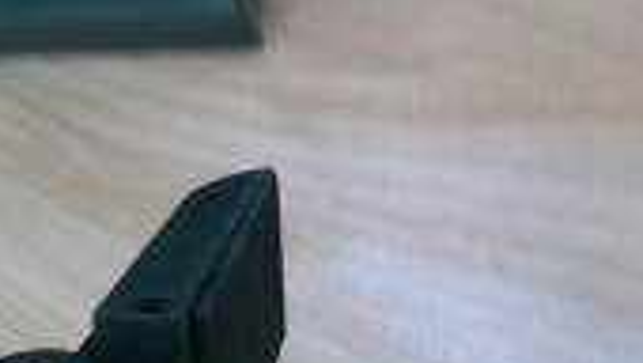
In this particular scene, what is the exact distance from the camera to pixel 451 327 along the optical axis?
0.164 meters

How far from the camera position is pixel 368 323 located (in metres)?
0.169

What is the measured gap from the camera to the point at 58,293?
0.629 ft

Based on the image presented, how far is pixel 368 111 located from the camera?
0.208m

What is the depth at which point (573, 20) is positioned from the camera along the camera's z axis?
21.5 centimetres

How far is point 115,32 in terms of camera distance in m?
0.236

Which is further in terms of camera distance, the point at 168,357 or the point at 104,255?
the point at 104,255

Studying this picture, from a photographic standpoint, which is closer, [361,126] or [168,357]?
[168,357]

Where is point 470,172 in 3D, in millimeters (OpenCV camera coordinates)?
(35, -2, 188)

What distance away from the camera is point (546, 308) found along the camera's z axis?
0.161 meters

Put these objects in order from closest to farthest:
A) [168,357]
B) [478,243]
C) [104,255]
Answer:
[168,357] < [478,243] < [104,255]

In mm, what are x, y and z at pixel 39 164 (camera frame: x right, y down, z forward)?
(-71, -4, 221)

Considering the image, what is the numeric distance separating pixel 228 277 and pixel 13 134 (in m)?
0.168

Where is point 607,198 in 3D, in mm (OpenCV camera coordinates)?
(63, 4, 175)

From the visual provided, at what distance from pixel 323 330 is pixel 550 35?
10.1cm

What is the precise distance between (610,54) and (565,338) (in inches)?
3.28

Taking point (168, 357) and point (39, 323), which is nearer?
point (168, 357)

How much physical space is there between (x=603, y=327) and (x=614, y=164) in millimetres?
43

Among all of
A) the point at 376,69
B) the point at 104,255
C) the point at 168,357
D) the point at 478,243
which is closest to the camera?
the point at 168,357

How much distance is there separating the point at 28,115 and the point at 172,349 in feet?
0.584

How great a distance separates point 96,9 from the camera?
0.770 ft

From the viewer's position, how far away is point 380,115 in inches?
8.14

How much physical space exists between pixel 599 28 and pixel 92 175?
135mm
